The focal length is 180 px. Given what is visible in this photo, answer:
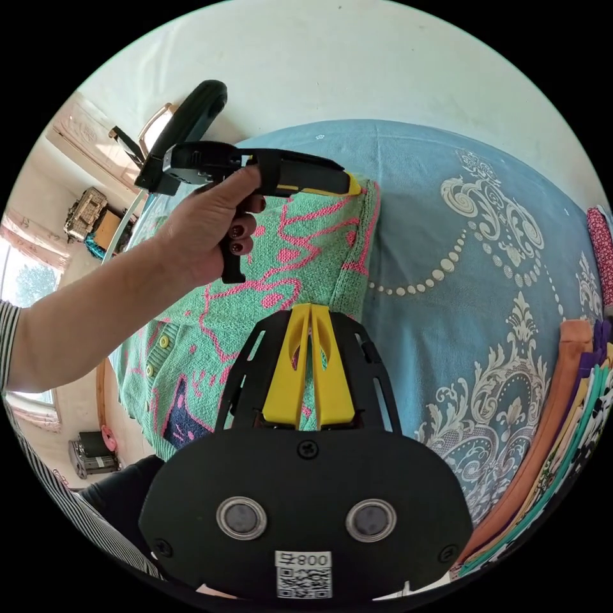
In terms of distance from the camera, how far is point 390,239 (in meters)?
0.223

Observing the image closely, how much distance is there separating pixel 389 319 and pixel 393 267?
0.070 metres

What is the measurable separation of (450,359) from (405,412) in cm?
8.0

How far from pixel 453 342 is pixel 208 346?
13.13 inches

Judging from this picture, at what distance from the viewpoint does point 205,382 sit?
23.2cm

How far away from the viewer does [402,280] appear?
206mm

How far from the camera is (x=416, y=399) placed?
0.546 ft

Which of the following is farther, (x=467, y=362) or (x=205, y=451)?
(x=467, y=362)

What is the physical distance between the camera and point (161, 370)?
253 mm

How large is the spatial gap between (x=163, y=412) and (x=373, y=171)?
59.8 cm

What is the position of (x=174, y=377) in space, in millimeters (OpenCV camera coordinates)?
(-236, 115, 249)

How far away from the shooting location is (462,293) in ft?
0.578

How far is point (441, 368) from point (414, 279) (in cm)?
11.4

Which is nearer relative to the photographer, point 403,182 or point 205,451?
point 205,451

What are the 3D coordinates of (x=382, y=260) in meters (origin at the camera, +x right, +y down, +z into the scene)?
(0.097, -0.067, 0.220)

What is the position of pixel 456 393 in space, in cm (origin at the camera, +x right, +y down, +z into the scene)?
(17.1, 9.5, 15.2)

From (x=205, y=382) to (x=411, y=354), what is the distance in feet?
0.937

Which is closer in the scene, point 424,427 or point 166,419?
point 424,427

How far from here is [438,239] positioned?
0.658 ft

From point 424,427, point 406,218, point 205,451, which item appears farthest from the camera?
point 406,218

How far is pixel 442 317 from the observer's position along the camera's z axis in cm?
18.0

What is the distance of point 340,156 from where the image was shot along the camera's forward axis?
0.291 m

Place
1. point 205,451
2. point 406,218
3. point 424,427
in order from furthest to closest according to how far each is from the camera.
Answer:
1. point 406,218
2. point 424,427
3. point 205,451
